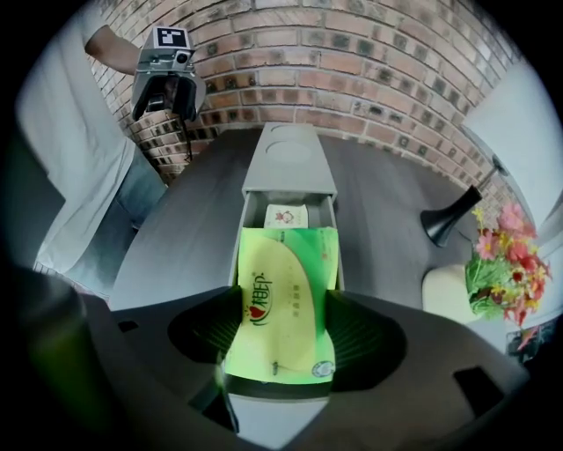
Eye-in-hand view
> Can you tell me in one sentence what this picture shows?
A gripper holds a green and yellow pack over an open pale box on a dark table, with a brick wall behind it.
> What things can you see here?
A green and yellow pack, a pale box with a small white pack in it, a potted bunch of flowers, a black flared object, a handheld device, and a person.
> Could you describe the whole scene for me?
The dark jaws of a gripper are around a bright green and yellow pack above an open, light-colored box on a dark table. On the right are colorful flowers in a pale pot and a black flared object, while on the left someone in a light top and blue pants stands near a gripper-like device with a black and white marker on it. A brick wall runs across the background.
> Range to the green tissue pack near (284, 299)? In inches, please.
3.6
